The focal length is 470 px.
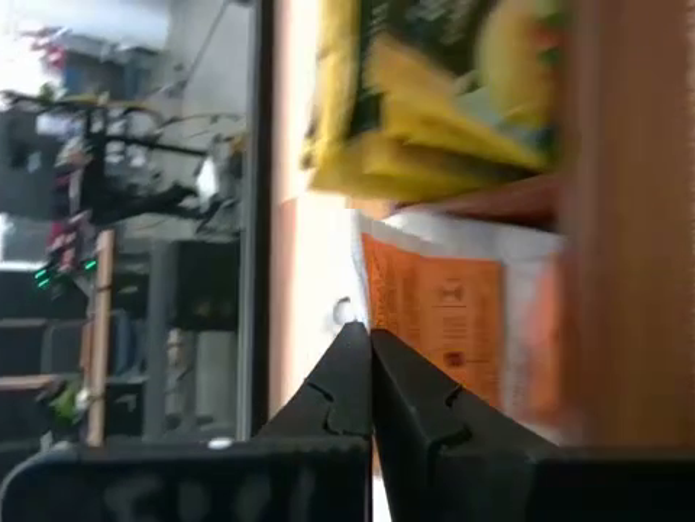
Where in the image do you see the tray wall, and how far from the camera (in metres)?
[617,218], 0.114 metres

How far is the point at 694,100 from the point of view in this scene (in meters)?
0.136

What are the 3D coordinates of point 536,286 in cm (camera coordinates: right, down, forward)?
(5.1, 0.7, 12.8)

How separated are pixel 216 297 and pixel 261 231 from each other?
2.234m

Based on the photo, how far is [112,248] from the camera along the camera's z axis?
2609 millimetres

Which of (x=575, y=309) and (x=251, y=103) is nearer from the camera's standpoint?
(x=575, y=309)

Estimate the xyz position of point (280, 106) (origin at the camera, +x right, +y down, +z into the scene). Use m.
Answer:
(-0.059, -0.135, 0.409)

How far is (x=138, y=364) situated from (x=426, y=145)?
297.9cm

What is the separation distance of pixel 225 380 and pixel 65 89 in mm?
2783

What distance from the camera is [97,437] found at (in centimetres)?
242.7

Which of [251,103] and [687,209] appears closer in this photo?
[687,209]

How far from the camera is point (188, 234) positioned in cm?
334.7

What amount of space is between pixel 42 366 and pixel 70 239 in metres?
1.099

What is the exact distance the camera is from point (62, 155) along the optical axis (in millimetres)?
2710

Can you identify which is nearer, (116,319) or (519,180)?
(519,180)

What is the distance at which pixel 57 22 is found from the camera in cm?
377.5

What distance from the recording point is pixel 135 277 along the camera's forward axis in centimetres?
273.0

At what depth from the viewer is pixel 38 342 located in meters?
3.328
